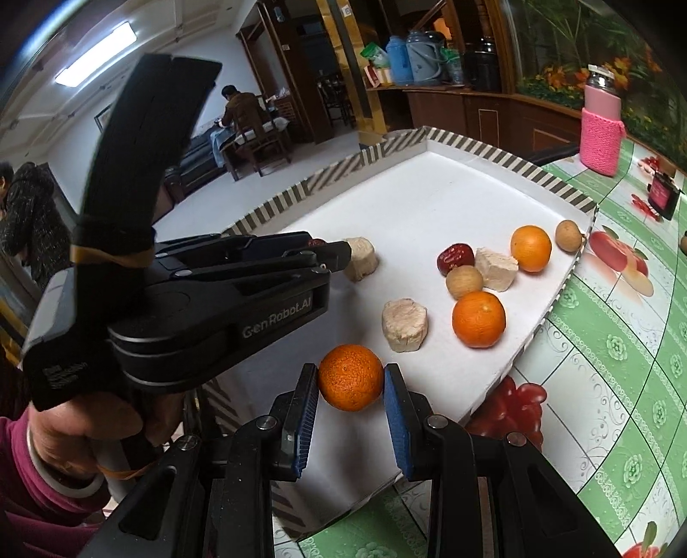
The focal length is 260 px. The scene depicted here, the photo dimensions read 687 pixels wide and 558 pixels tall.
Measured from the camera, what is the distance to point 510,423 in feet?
0.370

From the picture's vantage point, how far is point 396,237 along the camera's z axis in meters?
0.212

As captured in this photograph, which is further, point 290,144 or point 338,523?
point 290,144

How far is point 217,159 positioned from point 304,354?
370.9 cm

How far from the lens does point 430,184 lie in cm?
24.7

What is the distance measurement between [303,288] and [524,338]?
0.135m

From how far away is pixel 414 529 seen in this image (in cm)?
9.3

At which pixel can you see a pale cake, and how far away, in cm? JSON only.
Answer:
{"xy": [363, 257], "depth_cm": 17.9}

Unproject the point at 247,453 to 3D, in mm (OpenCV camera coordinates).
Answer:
(-28, 41, 63)

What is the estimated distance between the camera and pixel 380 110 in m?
1.559

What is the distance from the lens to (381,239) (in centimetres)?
21.4

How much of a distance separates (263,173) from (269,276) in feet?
10.818

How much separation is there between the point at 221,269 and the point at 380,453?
4.55 inches

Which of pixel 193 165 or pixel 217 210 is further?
pixel 193 165

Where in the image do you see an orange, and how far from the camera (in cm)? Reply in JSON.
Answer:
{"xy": [350, 377], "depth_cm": 10.8}

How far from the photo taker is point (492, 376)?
13.0cm

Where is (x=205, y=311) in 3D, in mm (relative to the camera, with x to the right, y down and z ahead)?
(-39, 2, 67)

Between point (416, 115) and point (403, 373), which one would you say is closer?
point (403, 373)

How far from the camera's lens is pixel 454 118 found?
103.8 centimetres
